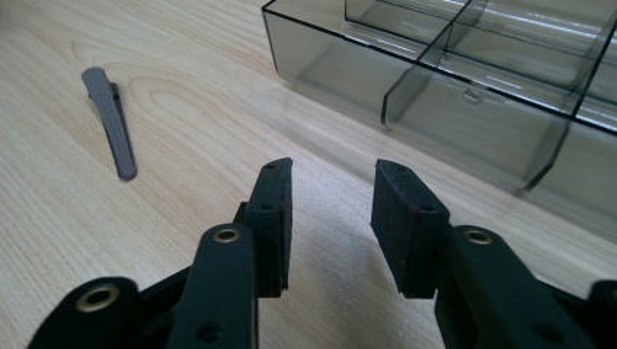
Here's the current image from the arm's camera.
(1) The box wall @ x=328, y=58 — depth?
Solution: 12.8 cm.
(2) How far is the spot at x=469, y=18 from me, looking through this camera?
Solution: 17.3 cm.
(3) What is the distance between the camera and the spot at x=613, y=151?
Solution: 9.3 cm.
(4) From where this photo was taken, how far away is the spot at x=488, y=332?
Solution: 5.0 cm.
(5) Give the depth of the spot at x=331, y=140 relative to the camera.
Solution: 14.6 cm.
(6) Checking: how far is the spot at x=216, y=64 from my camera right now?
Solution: 18.9 cm.
